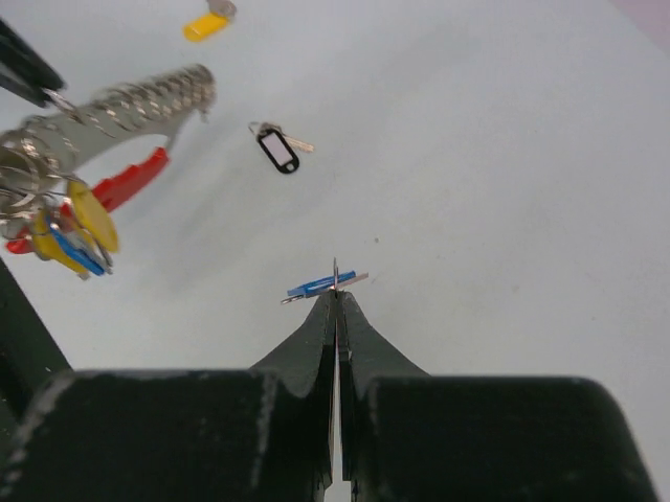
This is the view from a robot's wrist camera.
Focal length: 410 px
**Question:** How wide is the yellow tag at column 91, row 214 from the gripper's point of view, in centimeters?
**Answer:** Just about 1.3cm.

